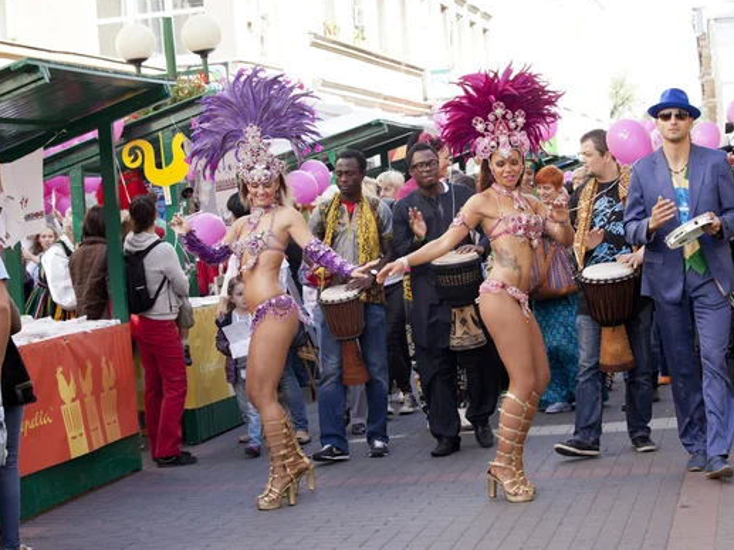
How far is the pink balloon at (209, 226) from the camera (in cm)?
1017.2
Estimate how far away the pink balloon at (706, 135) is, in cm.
1252.3
